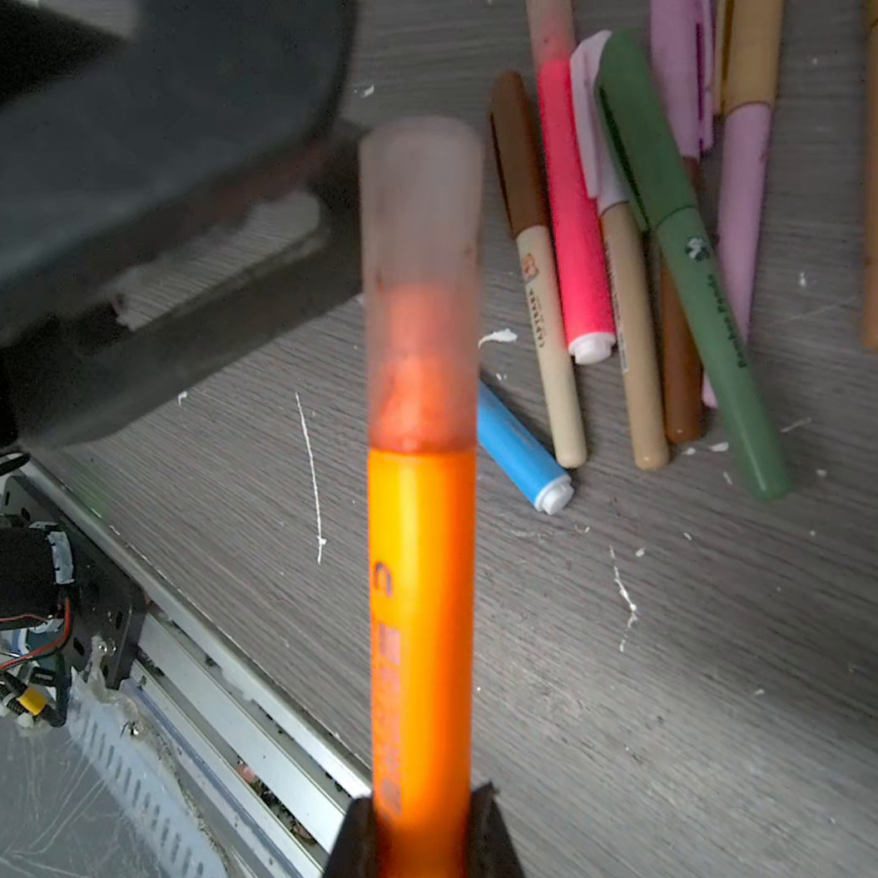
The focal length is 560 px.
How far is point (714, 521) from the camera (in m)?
0.171
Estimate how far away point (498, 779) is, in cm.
20.7
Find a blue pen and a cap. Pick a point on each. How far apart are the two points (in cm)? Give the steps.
Blue pen: at (508, 442), depth ≈ 19.6 cm
Cap: at (514, 136), depth ≈ 20.1 cm
Gap in the image plane ≈ 10.3 cm
Depth gap = 20.1 − 19.6 = 0.5 cm
Straight-line distance = √(gap in the image plane² + depth gap²) = √(10.3² + 0.5²) = 10.3 cm
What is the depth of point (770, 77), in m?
0.158
